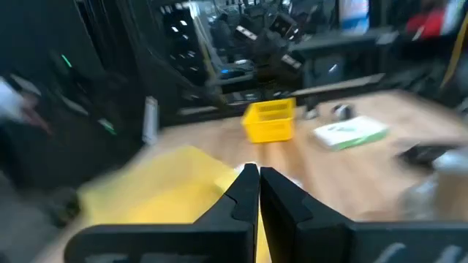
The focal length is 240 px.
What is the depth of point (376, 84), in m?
0.75
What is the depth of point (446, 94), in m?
0.58
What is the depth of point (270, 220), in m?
0.08
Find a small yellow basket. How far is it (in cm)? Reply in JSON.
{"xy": [260, 130], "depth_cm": 54.5}
